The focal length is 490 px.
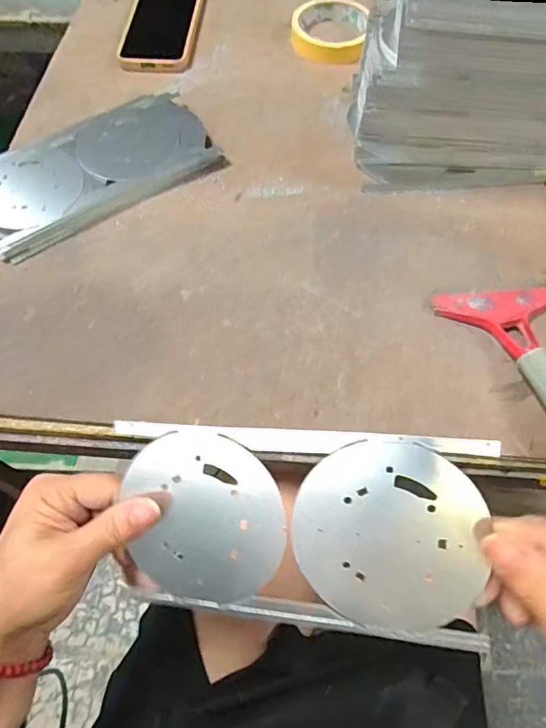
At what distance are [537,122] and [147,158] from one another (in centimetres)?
34.9

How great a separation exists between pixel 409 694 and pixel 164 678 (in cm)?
20.6

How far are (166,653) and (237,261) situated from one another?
0.326 m

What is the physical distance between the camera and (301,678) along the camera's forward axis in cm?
39.9

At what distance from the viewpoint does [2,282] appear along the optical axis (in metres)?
0.416

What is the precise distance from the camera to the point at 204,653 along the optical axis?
376 millimetres

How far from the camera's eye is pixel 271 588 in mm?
261

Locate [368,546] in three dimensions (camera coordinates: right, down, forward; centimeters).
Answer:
(4.8, 9.1, 24.6)

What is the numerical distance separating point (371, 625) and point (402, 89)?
39.2 cm

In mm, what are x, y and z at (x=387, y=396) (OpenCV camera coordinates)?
(86, 25, 369)

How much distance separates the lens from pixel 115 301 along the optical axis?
0.407m

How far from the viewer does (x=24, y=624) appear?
0.256 m

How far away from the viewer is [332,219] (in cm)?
44.7

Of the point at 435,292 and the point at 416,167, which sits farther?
the point at 416,167

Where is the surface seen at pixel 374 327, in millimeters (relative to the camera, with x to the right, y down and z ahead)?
(82, -30, 394)

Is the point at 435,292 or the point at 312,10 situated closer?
the point at 435,292

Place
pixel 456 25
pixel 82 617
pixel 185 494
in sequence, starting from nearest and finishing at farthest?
pixel 185 494 → pixel 456 25 → pixel 82 617

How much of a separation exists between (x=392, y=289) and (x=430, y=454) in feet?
0.683

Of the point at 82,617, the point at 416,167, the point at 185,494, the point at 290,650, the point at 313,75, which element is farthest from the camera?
the point at 82,617

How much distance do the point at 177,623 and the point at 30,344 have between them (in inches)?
9.96

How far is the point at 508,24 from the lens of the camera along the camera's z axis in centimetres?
34.7

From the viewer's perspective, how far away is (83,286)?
0.415m
